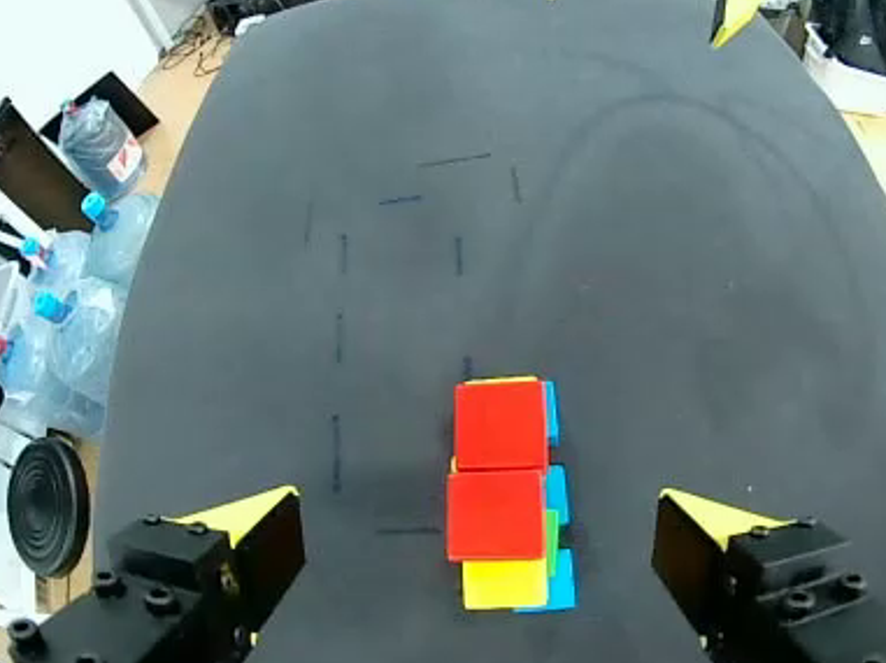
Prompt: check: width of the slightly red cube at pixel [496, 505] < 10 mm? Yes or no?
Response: No

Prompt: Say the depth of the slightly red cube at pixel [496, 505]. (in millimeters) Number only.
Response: 151

